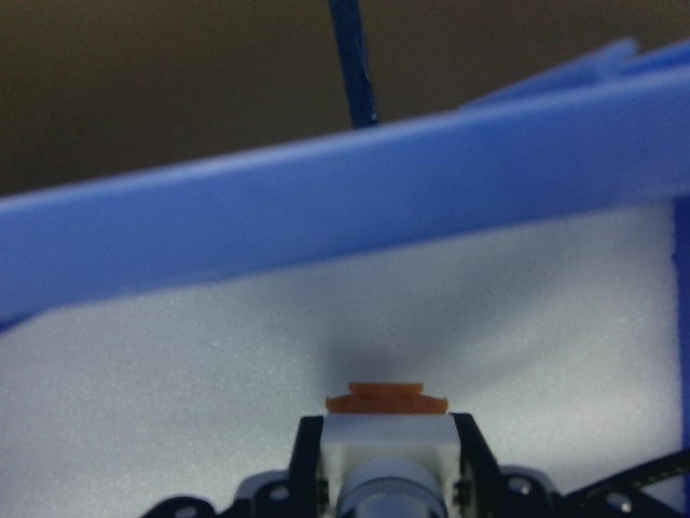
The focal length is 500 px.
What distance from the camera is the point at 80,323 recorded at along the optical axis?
20.7 centimetres

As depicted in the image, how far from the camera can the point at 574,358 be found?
8.30 inches

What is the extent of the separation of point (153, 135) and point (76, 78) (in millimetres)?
36

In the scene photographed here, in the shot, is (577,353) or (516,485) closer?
(516,485)

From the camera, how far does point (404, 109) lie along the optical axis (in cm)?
19.5

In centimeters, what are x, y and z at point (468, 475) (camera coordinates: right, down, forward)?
(3.1, 5.7, 13.0)

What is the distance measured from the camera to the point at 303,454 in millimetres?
131

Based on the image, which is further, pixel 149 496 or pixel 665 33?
pixel 149 496

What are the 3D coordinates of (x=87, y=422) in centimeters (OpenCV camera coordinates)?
(-11.4, 7.2, 21.7)

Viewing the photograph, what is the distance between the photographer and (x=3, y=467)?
22.1 cm

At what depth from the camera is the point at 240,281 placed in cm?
20.3

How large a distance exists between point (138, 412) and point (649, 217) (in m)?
0.228

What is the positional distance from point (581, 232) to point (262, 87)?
0.138 metres

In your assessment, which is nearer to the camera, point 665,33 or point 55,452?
point 665,33

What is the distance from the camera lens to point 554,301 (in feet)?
0.675

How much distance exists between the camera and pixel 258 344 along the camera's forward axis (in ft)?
0.687

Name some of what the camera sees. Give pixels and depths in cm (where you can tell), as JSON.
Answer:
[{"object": "button", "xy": [386, 433], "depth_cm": 13.4}, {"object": "blue bin", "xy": [323, 217]}]

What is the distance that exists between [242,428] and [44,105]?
154 mm
